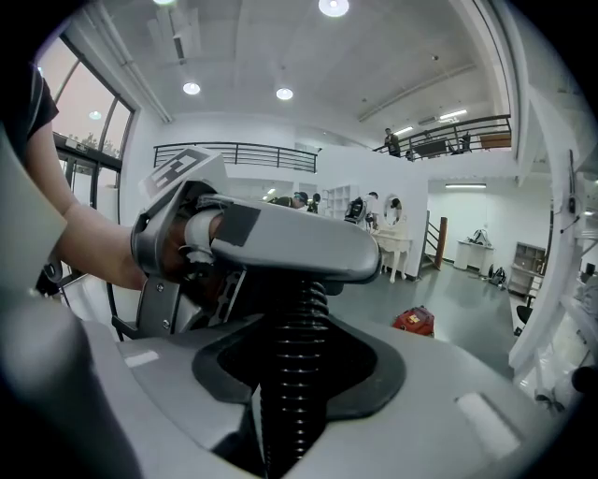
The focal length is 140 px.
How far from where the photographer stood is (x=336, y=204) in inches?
154.84

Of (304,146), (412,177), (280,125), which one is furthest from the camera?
(304,146)

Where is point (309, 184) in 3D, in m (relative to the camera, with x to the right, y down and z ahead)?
(0.427, -2.401, 5.441)

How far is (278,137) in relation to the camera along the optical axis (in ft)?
15.73

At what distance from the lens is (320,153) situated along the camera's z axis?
191.99 inches

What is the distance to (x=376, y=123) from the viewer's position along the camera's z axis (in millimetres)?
5343

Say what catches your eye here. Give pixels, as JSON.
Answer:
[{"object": "hose", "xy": [297, 318]}]

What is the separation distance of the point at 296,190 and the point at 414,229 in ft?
14.00

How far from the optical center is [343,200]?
368.1 centimetres

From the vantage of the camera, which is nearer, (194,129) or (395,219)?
(395,219)

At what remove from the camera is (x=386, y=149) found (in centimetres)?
510.3

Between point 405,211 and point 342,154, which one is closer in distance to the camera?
point 405,211

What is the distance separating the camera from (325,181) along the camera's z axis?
4580 mm

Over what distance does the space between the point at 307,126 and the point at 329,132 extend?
3.410 feet

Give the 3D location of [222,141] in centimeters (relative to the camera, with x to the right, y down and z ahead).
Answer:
(-275.5, -370.6, 408.4)

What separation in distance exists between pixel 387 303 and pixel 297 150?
6207mm

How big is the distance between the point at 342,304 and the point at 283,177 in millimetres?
4858

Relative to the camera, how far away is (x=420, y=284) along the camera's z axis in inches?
79.34
